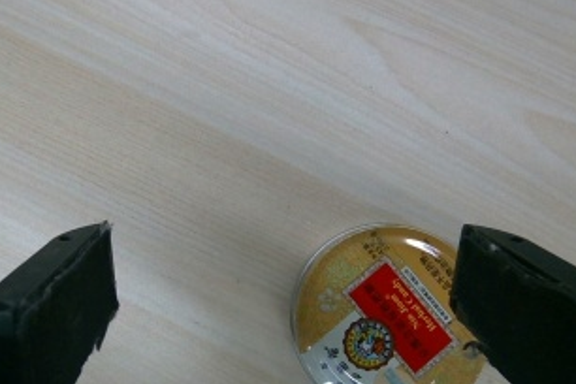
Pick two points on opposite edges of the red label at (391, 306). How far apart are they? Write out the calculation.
Physical span ~ 3.6 cm
Opposite edges: (367, 277), (434, 356)
Apparent span = sqrt((434 - 367)**2 + (356 - 277)**2) = 104 px
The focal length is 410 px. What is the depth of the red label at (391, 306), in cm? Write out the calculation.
Depth = focal length * physical span / apparent span = 410 * 3.6 / 104 = 14.2 cm
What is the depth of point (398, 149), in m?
0.173
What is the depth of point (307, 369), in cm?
14.5
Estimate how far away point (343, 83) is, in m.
0.176
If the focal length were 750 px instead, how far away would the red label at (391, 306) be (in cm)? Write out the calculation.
Depth = focal length * physical span / apparent span = 750 * 3.6 / 104 = 26.0 cm
